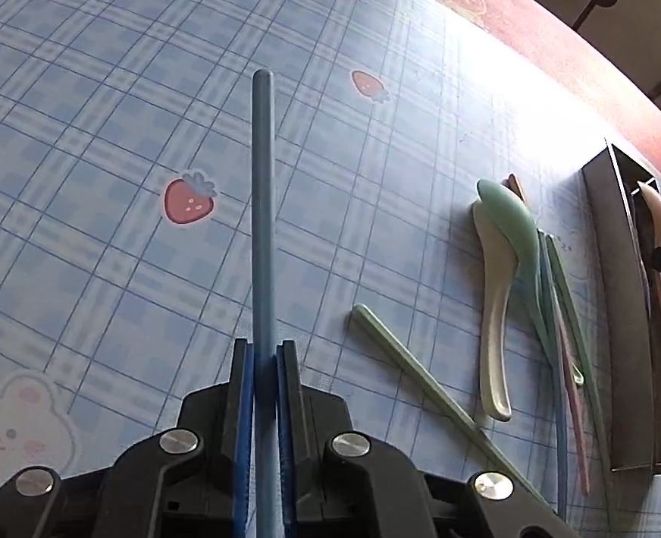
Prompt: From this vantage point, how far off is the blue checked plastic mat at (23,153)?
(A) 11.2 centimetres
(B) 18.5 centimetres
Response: (B)

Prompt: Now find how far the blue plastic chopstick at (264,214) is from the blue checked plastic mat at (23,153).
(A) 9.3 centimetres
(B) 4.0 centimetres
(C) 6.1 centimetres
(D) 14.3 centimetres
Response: (D)

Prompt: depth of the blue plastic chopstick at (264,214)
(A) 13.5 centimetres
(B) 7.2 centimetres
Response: (A)

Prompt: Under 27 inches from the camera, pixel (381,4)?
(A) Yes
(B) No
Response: (A)

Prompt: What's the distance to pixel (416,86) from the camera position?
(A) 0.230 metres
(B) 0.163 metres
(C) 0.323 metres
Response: (C)

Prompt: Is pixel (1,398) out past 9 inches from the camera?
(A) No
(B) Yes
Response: (A)

